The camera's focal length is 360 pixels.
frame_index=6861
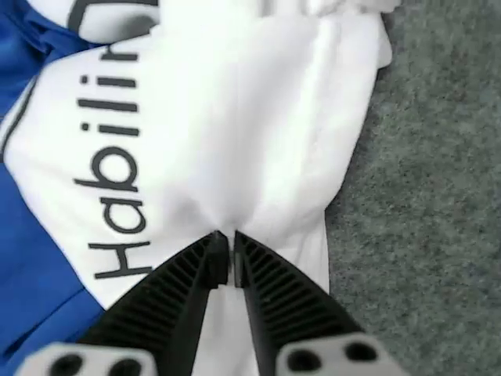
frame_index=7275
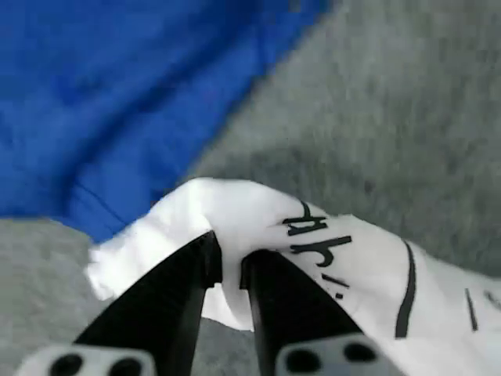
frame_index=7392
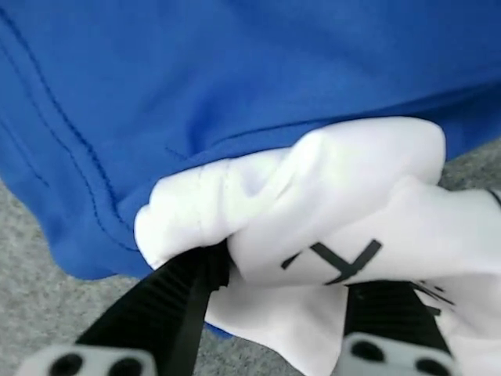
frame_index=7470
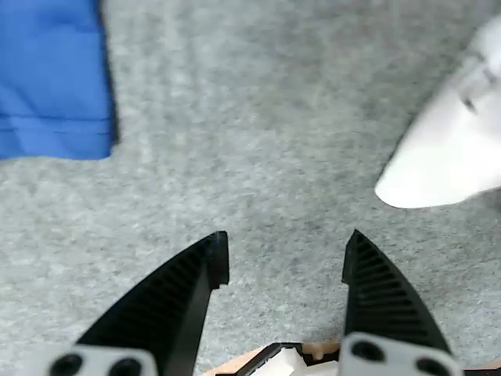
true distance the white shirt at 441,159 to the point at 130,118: 5.8 inches
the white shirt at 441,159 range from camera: 6.8 inches
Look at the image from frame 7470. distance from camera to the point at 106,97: 5.9 inches
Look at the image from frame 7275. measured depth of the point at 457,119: 6.4 inches
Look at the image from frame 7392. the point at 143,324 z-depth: 3.5 inches
